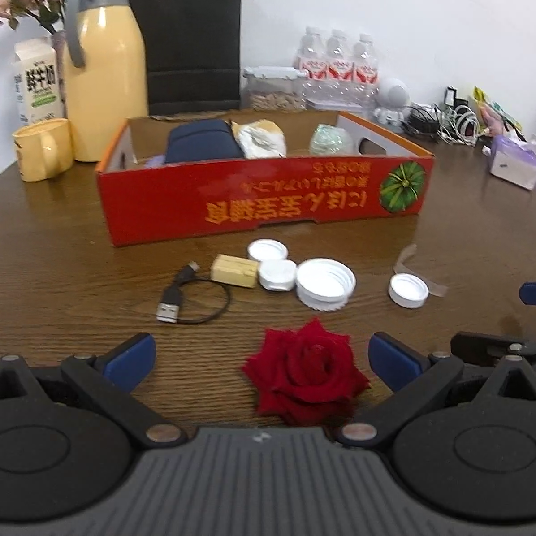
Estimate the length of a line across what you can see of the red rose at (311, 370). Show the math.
Actual size ≈ 5.1 cm
Edge pixels: (255, 390), (354, 355)
Apparent size = √((354 − 255)² + (390 − 355)²) = 105 px
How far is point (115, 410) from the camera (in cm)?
6.5
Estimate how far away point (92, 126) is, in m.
0.436
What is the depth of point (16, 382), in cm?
7.2
